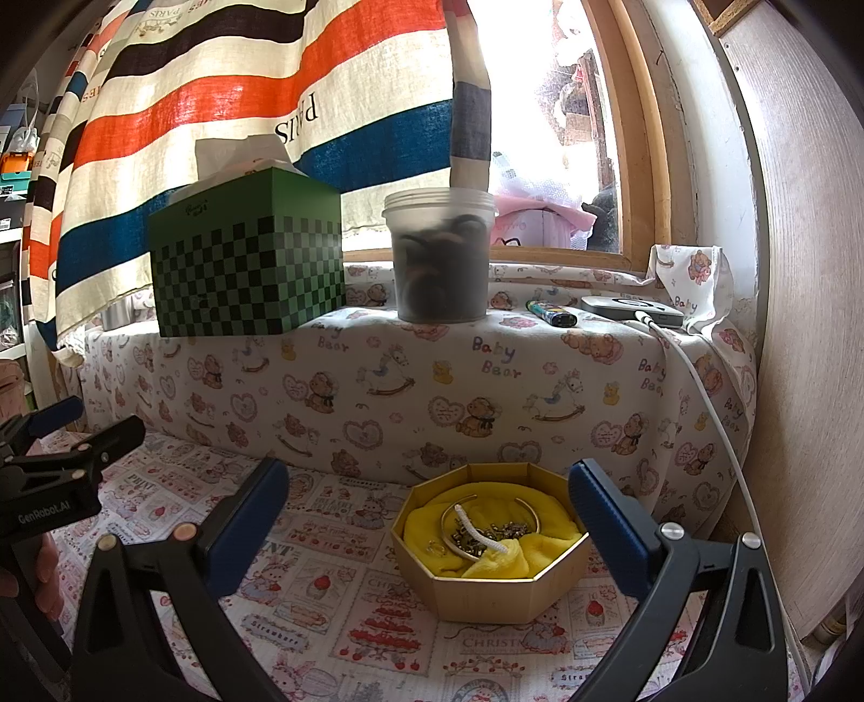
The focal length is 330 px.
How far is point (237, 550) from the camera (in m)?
0.06
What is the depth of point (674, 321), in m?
0.23
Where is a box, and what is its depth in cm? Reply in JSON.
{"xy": [454, 598], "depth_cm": 13.9}
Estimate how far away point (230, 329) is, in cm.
24.4
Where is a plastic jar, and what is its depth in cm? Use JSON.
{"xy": [439, 228], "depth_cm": 23.2}
